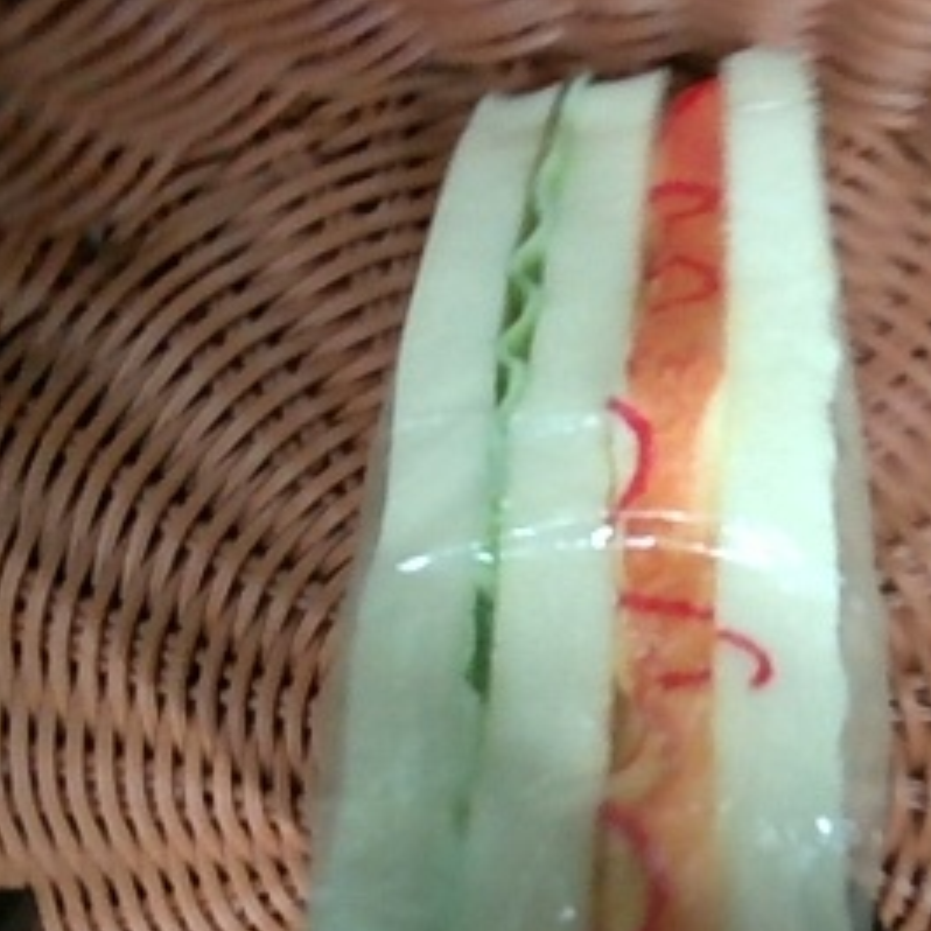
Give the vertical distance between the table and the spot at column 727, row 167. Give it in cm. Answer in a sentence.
It's 4.6 centimeters up.
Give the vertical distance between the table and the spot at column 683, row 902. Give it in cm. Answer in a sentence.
It's 9.8 centimeters up.
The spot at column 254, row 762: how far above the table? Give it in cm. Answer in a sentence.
It's 0.0 centimeters up.
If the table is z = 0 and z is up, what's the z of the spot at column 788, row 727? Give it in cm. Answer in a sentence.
It's 8.9 centimeters up.
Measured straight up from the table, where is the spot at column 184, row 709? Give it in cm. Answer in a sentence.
Its height is 0.0 centimeters.
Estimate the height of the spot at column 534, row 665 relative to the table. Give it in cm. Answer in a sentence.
It's 8.6 centimeters up.
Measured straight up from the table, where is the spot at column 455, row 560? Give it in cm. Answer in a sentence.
Its height is 7.8 centimeters.
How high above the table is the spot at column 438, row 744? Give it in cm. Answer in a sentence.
Its height is 8.7 centimeters.
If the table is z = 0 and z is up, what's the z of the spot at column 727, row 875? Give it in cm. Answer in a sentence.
It's 9.6 centimeters up.
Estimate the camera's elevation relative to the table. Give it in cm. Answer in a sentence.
The camera is at 21.6 centimeters.
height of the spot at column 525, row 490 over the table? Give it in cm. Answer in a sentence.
Its height is 7.6 centimeters.
